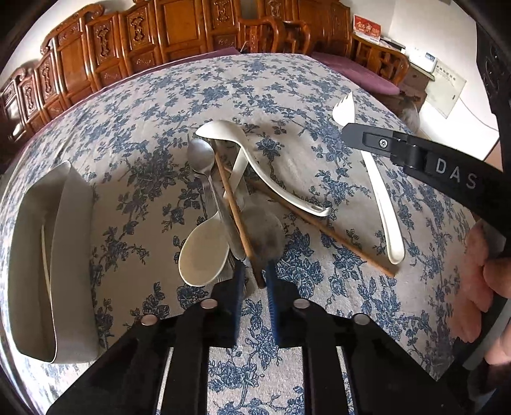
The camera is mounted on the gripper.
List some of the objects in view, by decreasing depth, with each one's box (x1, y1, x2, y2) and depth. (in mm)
- purple seat cushion: [166, 47, 240, 66]; 773 mm
- purple seat cushion: [311, 52, 400, 95]; 647 mm
- white plastic spoon: [196, 120, 331, 217]; 186 mm
- metal spoon: [238, 178, 286, 298]; 159 mm
- white plastic spoon: [178, 157, 248, 286]; 129 mm
- metal spoon: [178, 139, 245, 286]; 128 mm
- white plastic spoon: [332, 92, 405, 264]; 128 mm

